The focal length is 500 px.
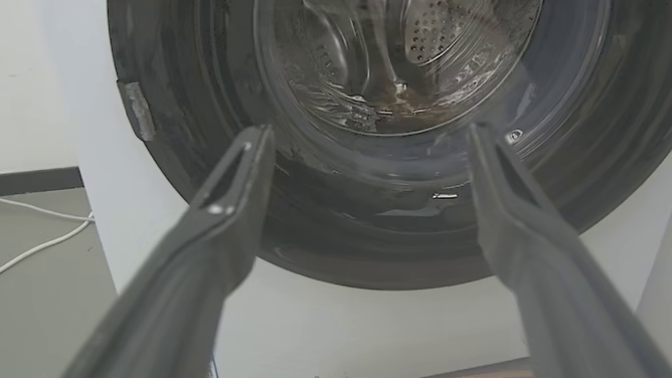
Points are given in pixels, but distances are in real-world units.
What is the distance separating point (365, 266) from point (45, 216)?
855mm

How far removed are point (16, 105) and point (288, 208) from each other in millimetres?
877

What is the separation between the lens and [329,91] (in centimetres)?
48.4

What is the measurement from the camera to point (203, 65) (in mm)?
383

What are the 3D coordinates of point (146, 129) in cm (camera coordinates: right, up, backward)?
(-14.3, 4.6, -38.7)

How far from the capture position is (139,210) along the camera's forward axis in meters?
0.47

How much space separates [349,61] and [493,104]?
0.508ft

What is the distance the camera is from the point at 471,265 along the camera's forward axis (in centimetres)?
51.2

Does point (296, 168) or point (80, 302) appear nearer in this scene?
point (296, 168)

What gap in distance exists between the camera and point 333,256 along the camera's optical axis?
494 mm

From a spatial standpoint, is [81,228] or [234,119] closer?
[234,119]

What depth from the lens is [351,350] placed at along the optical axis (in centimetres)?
62.3

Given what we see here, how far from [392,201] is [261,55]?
19.4 cm

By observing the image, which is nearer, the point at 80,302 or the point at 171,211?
the point at 171,211

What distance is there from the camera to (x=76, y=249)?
3.253ft

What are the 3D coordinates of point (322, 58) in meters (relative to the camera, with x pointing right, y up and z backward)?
(-0.012, 0.123, -0.461)

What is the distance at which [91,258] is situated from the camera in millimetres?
959

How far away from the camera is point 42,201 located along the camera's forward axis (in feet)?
3.71

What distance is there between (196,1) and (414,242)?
11.82 inches

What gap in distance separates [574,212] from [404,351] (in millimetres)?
277

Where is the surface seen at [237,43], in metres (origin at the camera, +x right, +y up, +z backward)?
(-0.077, 0.115, -0.386)
